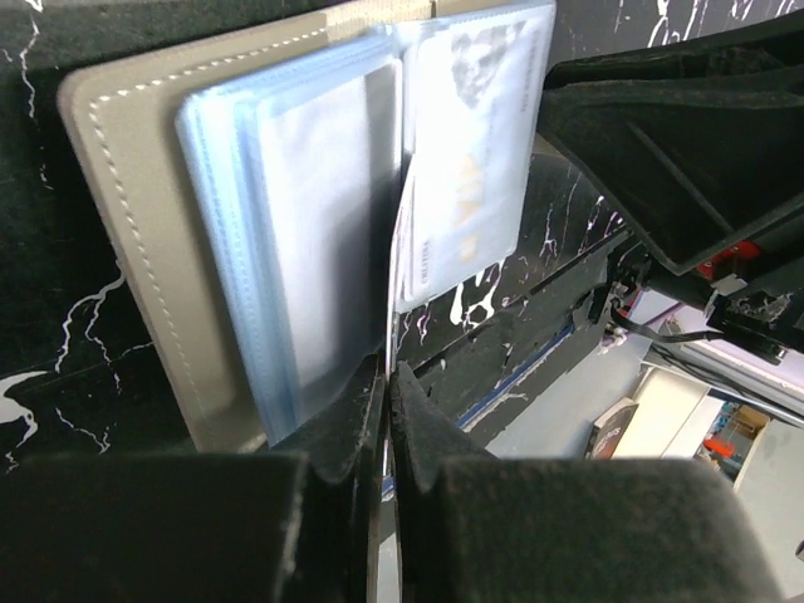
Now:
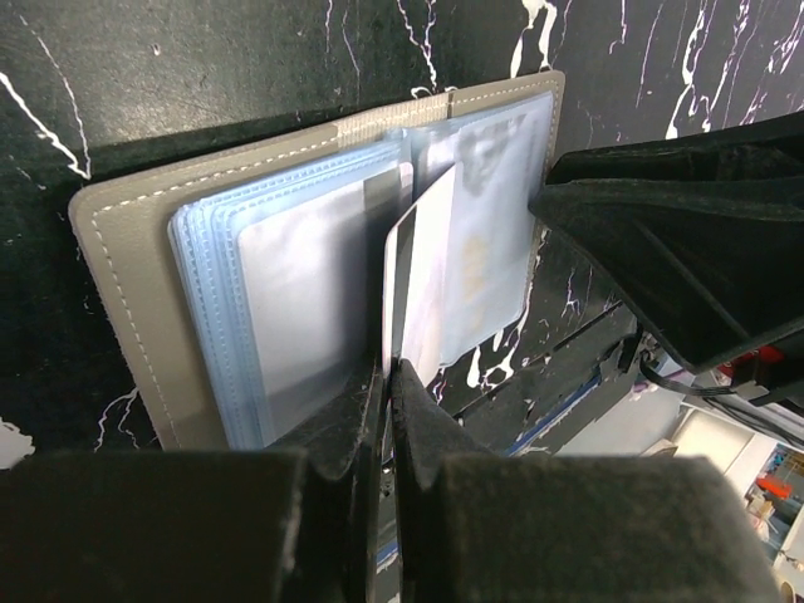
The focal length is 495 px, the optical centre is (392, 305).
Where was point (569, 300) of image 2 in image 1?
[547, 239]
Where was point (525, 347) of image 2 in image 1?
[506, 285]
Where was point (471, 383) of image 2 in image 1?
[454, 320]
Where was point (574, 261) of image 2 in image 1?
[553, 196]
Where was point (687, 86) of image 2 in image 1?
[662, 17]
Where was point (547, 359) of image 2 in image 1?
[525, 302]
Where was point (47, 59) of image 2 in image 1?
out of view
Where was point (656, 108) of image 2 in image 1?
[633, 37]
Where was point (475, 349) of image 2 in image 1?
[459, 284]
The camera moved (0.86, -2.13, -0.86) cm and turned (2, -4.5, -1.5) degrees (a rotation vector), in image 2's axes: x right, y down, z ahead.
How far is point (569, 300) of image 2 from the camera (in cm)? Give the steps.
In image 1: (547, 239)
Lens distortion: small
Corrected for the turn = (547, 239) rotated by (-2, 4.5, 1.5) degrees = (592, 260)
Shift in y = 260 - 300 = -40 px
Pixels from centre = 260 - 305 = -45 px
Depth = (focal length · move down - pixels from centre · move ahead) / shift = (495 · (-2.13) - (-45) · (-0.86)) / (-40) = (-1054.35 - 38.7) / (-40) = -1093.05 / (-40) = 27.3 cm
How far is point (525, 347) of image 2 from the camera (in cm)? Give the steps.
In image 1: (506, 285)
Lens distortion: small
Corrected for the turn = (506, 285) rotated by (-2, 4.5, 1.5) degrees = (548, 306)
Shift in y = 306 - 347 = -41 px
Pixels from centre = 306 - 305 = 1 px
Depth = (focal length · move down - pixels from centre · move ahead) / shift = (495 · (-2.13) - 1 · (-0.86)) / (-41) = (-1054.35 - (-0.86)) / (-41) = -1053.49 / (-41) = 25.7 cm
